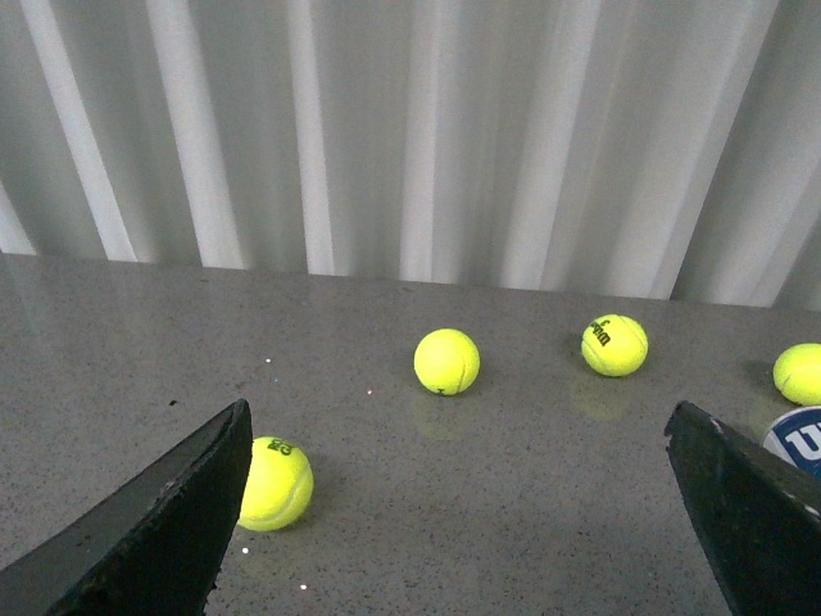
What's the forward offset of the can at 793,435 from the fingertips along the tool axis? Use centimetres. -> approx. 19.6 centimetres
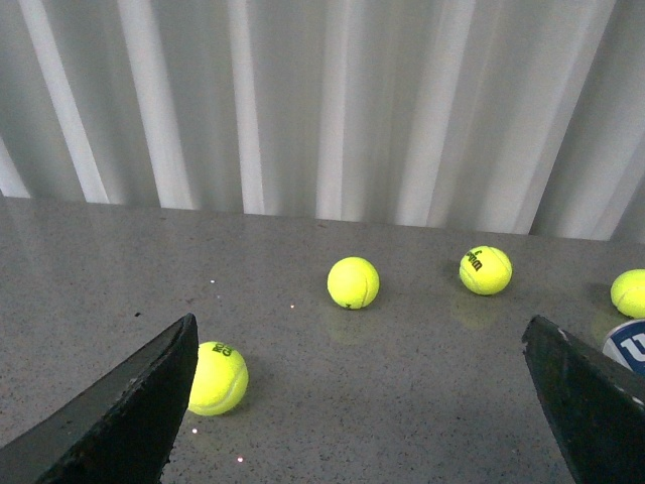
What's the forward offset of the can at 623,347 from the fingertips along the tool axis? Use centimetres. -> approx. 19.4 centimetres
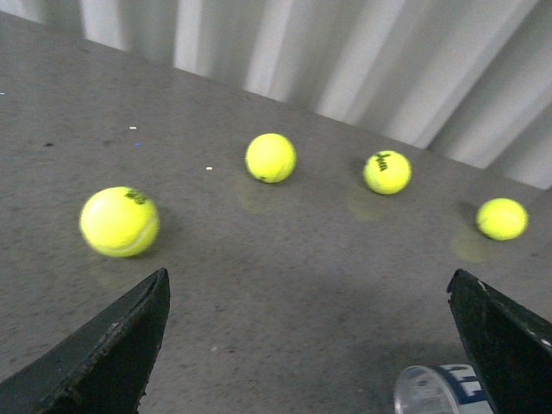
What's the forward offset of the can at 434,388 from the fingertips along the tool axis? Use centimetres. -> approx. 9.1 centimetres
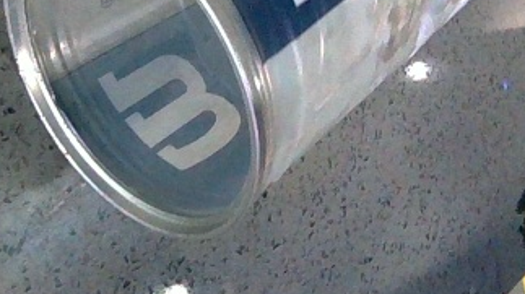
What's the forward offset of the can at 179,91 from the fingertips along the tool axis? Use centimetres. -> approx. 8.2 centimetres
